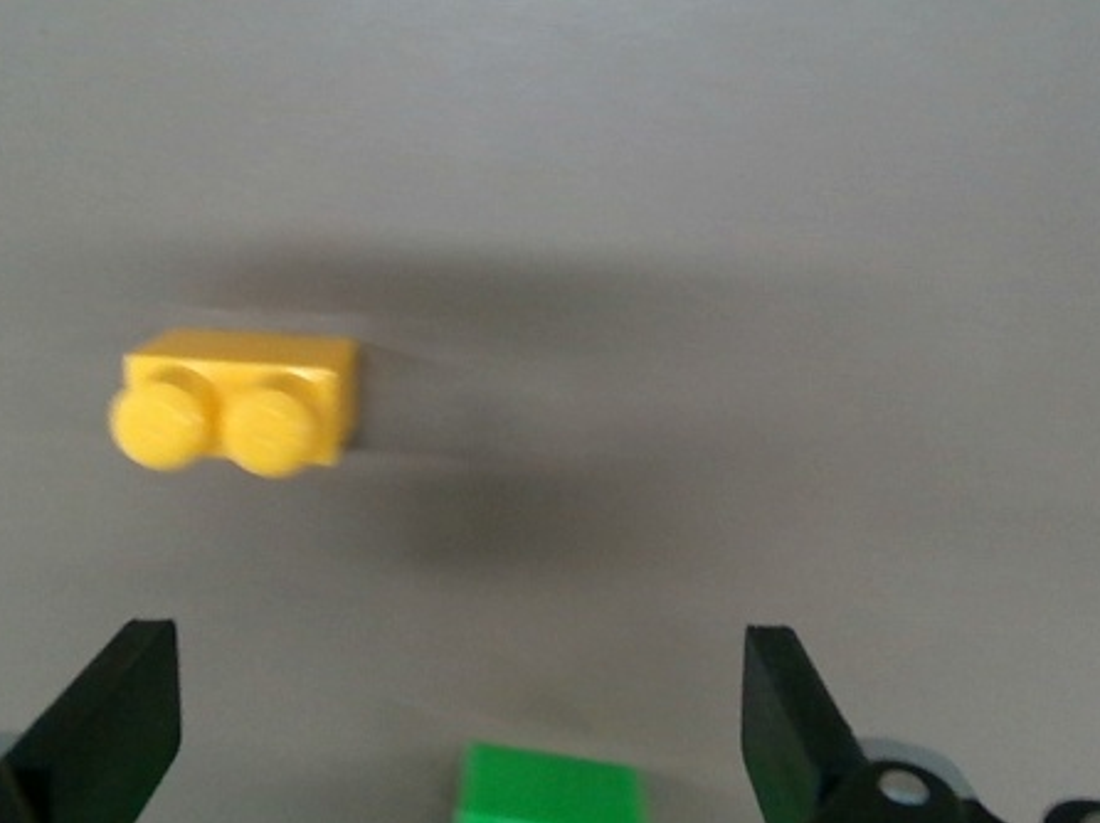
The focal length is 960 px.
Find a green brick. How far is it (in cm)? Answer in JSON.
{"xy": [531, 809], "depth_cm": 32.2}
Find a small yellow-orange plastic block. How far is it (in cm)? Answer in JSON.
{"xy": [267, 402], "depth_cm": 27.3}
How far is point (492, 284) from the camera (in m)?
0.316
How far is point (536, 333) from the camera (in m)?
0.319
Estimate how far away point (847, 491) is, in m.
0.330
